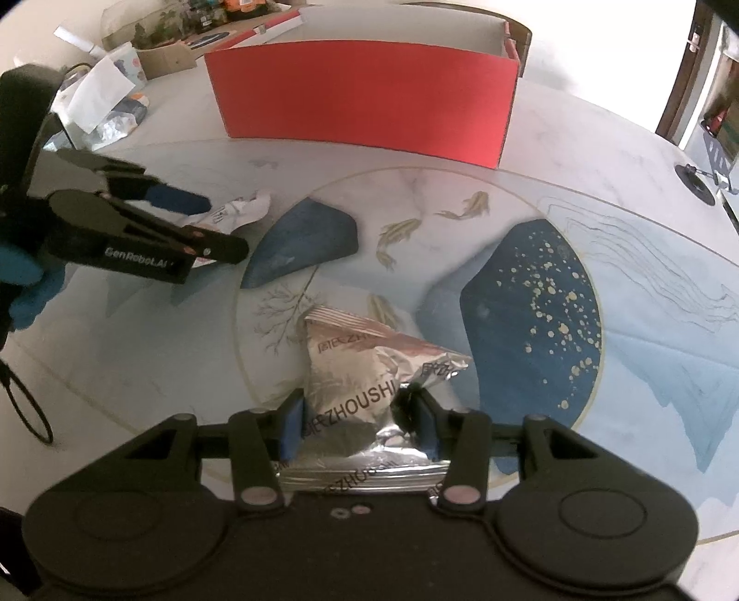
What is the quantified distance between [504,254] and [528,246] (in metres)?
0.023

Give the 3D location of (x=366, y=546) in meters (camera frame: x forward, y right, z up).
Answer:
(0.045, 0.001, -0.036)

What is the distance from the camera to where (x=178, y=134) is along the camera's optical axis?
1.148 feet

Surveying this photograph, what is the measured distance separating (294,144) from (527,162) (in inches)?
8.92

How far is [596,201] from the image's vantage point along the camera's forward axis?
0.252 metres

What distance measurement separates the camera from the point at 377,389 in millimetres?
123

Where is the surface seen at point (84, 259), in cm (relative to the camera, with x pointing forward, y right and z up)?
(11.6, -12.5, 2.6)

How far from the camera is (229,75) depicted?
247 millimetres

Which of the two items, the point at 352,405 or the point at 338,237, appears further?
the point at 338,237

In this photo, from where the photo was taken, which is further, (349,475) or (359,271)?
(359,271)

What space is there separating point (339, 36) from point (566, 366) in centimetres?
46.9

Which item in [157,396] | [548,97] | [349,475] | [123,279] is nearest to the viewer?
[349,475]

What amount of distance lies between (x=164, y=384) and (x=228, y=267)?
9.2cm

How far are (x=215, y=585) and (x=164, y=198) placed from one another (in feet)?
0.889

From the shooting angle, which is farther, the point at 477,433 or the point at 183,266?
the point at 183,266

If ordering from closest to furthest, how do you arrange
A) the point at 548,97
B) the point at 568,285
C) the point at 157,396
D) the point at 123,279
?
the point at 157,396 < the point at 568,285 < the point at 123,279 < the point at 548,97

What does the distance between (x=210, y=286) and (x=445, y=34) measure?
15.80 inches

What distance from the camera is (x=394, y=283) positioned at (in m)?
0.214

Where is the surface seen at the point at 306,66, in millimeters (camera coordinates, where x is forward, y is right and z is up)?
(228, -46, 206)

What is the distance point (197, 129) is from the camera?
13.72 inches

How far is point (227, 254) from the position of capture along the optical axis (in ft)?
0.676

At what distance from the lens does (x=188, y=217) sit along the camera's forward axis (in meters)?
0.253

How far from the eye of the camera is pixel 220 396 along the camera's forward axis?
0.594 feet
